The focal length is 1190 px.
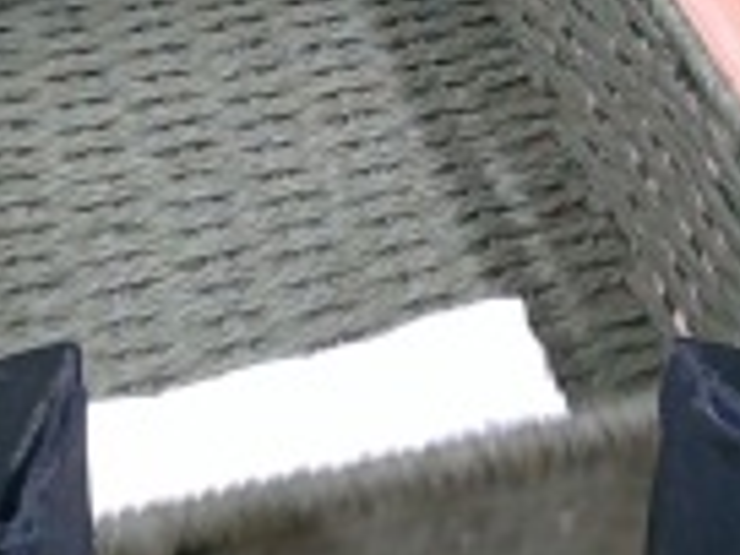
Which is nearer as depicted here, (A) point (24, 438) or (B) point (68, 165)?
(A) point (24, 438)

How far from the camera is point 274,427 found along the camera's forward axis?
0.276m

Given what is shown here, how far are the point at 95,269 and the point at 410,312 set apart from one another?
86 mm

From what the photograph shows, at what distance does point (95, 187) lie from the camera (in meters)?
0.336

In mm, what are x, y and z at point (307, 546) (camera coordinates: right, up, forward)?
(-9, -38, 165)

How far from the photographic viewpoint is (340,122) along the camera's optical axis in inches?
14.17

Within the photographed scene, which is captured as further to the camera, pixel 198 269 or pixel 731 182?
pixel 198 269

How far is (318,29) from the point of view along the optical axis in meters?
0.384

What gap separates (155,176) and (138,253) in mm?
29

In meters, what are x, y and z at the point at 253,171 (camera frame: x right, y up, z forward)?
(-0.035, 0.031, 0.345)

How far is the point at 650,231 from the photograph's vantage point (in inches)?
12.60

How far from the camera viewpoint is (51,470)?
0.083 metres

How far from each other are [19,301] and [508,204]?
140 mm

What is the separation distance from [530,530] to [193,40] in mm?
238

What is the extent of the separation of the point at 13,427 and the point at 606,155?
27.3cm

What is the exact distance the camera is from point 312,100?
0.365m

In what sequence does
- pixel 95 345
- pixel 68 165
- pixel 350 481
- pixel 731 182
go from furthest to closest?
pixel 68 165 → pixel 95 345 → pixel 731 182 → pixel 350 481

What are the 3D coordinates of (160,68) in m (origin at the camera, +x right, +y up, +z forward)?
(-0.066, 0.065, 0.368)

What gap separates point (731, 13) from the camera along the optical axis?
0.410 m

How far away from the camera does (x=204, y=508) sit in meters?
0.154

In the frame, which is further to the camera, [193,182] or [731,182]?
[193,182]

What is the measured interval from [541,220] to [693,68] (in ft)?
0.221

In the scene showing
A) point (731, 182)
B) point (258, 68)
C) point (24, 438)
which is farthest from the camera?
point (258, 68)
